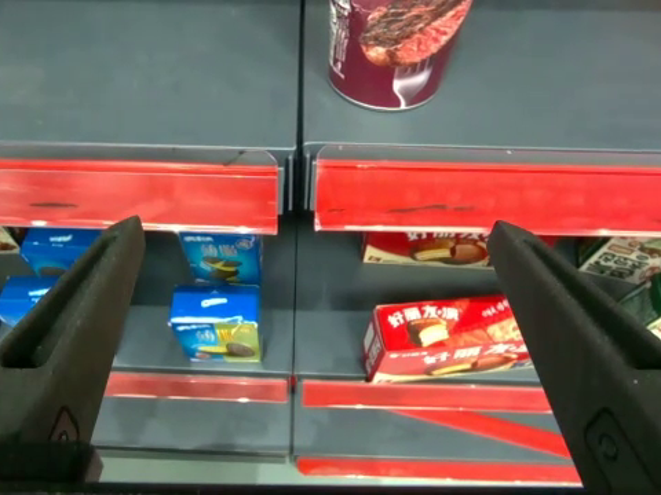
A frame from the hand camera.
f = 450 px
Prompt: Work out whether the maroon can at (391, 50) or point (473, 446) is the more distant one.
Response: Point (473, 446).

Prompt: Based on this photo, what's the distance between the maroon can at (391, 50) and point (362, 180)? Use inches.
Response: Approx. 2.6 in.

Prompt: Need depth of point (584, 145) from the camera. Use inches.
Response: Approx. 10.0 in.

Prompt: Roughly how far is point (70, 330) from point (551, 121) in the actual scene? Use inches.
Response: Approx. 10.5 in.

Prompt: I want to know how far point (70, 330) is from the camera. Use inches.
Response: Approx. 3.1 in.

